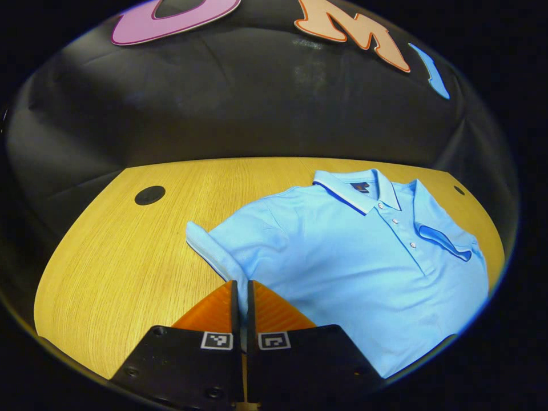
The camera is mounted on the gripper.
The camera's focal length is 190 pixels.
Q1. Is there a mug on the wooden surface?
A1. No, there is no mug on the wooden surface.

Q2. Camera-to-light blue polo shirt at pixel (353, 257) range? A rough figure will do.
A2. 0.17 m

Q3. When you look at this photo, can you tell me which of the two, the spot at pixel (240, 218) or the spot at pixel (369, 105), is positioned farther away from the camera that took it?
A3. the spot at pixel (369, 105)

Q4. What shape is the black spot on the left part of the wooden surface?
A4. It is round, looking like an oval from this angle.

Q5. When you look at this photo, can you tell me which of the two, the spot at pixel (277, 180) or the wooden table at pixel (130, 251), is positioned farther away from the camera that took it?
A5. the spot at pixel (277, 180)

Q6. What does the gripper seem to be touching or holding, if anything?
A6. The gripper's tips are at the edge of the light blue shirt's sleeve, and may be touching or pinching it.

